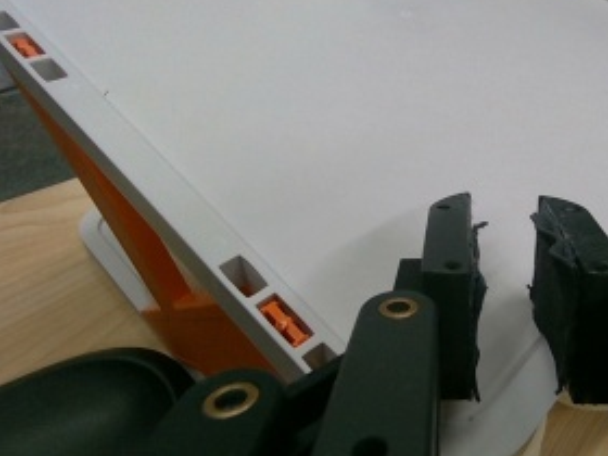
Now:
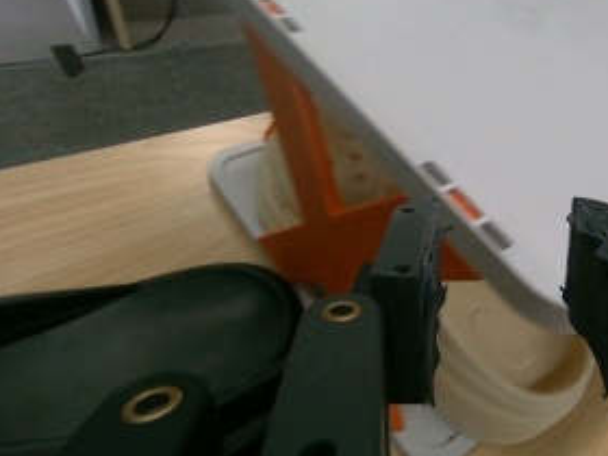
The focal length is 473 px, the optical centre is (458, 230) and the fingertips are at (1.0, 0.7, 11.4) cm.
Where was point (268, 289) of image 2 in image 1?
[148, 379]
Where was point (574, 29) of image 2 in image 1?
[476, 24]
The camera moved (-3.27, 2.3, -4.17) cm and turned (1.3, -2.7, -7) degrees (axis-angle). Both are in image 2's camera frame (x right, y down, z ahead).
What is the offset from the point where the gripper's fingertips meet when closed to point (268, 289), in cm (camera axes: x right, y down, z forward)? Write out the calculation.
In image 1: (148, 379)
Lens distortion: small
Corrected for the turn = (148, 379) rotated by (-1.3, 2.7, 7) degrees = (161, 349)
Shift in x = 161 - 268 = -107 px
Pixels from centre = 161 - 458 = -297 px
Depth = (focal length * move right - pixels from centre * move ahead) / shift = (473 * (-3.27) - (-297) * (-4.17)) / (-107) = (-1546.71 - 1238.49) / (-107) = -2785.2 / (-107) = 26.0 cm
Right of the camera = (x - centre x) * depth / focal length = (268 - 458) * 26.0 / 473 = -10.4 cm
Down from the camera = (y - centre y) * depth / focal length = (289 - 230) * 26.0 / 473 = 3.2 cm
From the fingertips = (right, down, depth) - fingertips = (-10.4, 3.2, 26.0) - (1.0, 0.7, 11.4) = (-11.4, 2.5, 14.6) cm
Would the fingertips close on that exact spot? no
